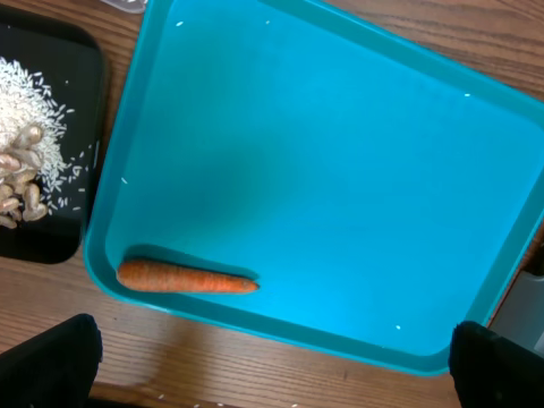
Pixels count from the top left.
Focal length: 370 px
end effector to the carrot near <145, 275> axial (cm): 19.7
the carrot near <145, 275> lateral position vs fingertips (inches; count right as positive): -4.6
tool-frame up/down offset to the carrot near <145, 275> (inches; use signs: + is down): 5.1
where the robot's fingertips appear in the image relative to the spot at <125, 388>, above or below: above
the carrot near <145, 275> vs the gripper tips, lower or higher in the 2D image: higher
